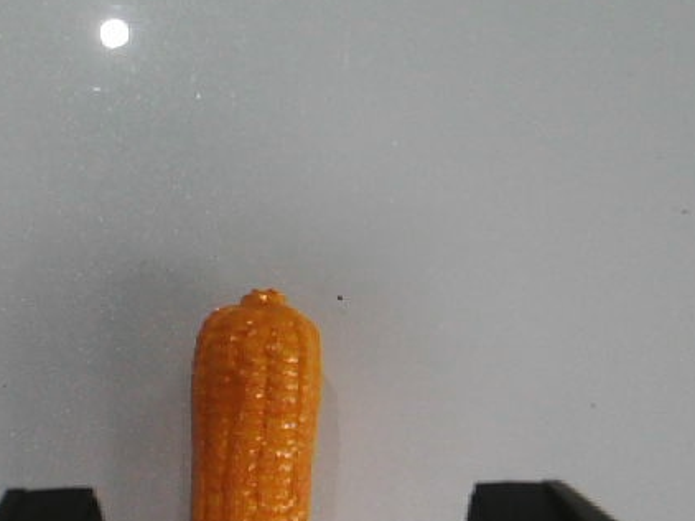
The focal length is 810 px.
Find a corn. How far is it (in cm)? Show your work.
Location: (256, 373)
Endpoints: (193, 503), (308, 506)
Span in the image = sqrt((308 - 193)**2 + (506 - 503)**2) = 115 px
Actual span ~ 3.7 cm
Depth = focal length * actual span / span in the image = 810 * 3.7 / 115 = 26.1 cm
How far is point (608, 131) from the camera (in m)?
0.317
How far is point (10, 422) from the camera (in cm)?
30.1
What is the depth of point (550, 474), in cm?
29.7
